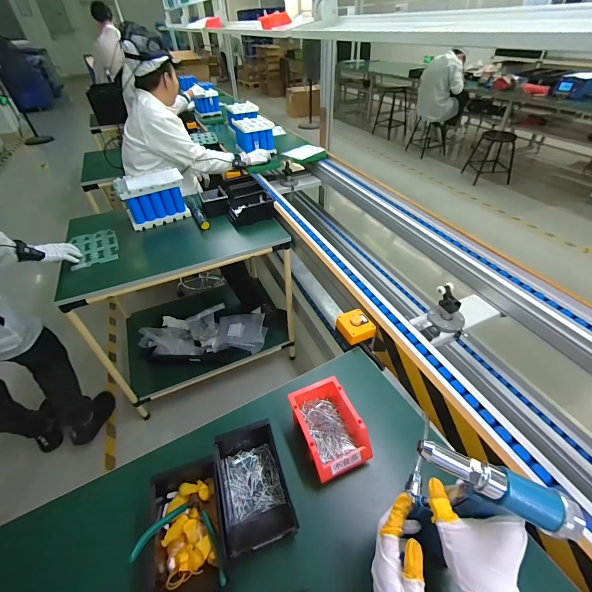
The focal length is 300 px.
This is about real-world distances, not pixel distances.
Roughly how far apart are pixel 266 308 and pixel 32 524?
1.23 meters

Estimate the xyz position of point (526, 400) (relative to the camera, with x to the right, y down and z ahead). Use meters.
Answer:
(0.818, 0.370, 1.077)

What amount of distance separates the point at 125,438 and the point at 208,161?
4.899 ft

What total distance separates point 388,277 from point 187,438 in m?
1.29

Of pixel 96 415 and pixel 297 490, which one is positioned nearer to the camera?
pixel 297 490

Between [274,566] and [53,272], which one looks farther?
[53,272]

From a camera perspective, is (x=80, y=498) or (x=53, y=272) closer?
(x=80, y=498)

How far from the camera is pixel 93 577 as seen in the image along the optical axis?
1.816ft

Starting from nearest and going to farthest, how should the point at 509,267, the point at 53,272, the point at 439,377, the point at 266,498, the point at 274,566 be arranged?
the point at 274,566 → the point at 266,498 → the point at 439,377 → the point at 509,267 → the point at 53,272

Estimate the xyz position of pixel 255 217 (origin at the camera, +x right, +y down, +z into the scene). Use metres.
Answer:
(-0.177, -0.343, 1.321)

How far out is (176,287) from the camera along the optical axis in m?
2.15

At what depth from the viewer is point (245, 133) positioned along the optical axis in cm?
171.1

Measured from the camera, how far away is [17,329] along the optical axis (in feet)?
3.58

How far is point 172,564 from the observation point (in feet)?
1.56

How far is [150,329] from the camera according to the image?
154.4 cm

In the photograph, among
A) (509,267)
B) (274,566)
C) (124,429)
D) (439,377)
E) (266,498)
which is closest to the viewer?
(274,566)

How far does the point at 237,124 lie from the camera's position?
5.719 feet

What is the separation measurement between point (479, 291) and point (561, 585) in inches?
31.46

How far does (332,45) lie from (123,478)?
6.550 feet

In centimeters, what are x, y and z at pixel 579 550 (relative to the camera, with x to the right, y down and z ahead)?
(43.3, 38.7, 46.3)

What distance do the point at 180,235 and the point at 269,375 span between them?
0.90 m

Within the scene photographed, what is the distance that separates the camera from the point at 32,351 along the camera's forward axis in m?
1.21

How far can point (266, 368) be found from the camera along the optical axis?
5.553 ft
